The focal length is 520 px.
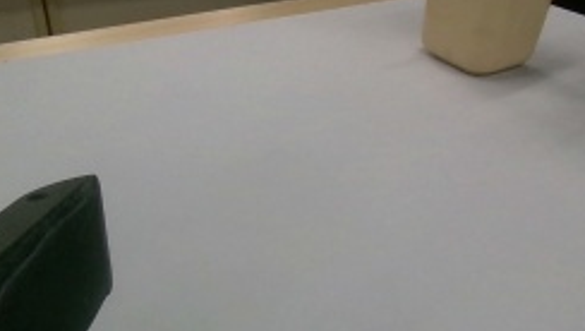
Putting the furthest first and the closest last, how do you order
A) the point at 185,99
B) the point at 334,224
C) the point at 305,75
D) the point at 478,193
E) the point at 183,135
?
the point at 305,75
the point at 185,99
the point at 183,135
the point at 478,193
the point at 334,224

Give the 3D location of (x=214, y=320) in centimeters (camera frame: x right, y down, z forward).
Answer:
(-3.2, 6.3, 21.4)

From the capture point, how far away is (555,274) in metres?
0.247

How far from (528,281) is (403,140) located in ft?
0.423

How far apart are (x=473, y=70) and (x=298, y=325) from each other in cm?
30.3

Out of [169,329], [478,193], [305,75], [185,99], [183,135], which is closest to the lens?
[169,329]

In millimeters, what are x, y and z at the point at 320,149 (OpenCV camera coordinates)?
(18, -10, 327)

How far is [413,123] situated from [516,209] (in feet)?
0.330

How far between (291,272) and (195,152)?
0.111 m

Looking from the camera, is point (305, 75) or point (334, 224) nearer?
point (334, 224)

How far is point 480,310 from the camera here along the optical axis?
0.742 ft

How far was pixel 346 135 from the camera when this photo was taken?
1.130 feet

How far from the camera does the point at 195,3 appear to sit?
1.682 meters

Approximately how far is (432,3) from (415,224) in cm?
24.5

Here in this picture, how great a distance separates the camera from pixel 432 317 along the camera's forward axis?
0.728 ft

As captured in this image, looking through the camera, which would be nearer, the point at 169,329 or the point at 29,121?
the point at 169,329

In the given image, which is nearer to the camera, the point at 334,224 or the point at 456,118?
the point at 334,224

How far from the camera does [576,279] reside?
9.65 inches

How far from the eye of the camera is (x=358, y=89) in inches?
15.76

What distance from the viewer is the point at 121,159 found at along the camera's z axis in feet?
0.997

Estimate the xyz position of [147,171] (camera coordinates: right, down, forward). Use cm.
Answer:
(-8.2, 0.3, 29.7)

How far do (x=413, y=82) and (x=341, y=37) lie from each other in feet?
0.349

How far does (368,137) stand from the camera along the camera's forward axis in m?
0.342
